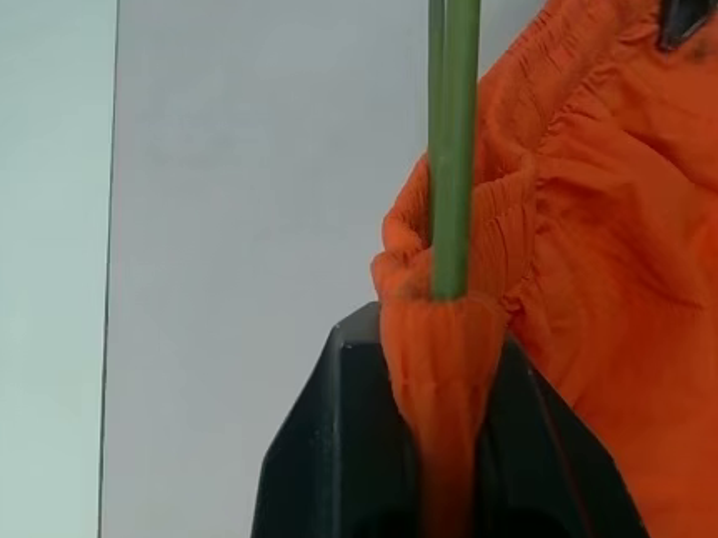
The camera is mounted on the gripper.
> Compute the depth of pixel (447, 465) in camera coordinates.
6.2 centimetres
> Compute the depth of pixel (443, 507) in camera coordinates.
6.2 centimetres
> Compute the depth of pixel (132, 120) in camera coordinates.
41.3 centimetres
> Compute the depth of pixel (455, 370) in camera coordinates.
6.2 centimetres
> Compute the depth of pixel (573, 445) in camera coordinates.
6.2 centimetres
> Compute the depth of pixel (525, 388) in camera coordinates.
6.7 centimetres
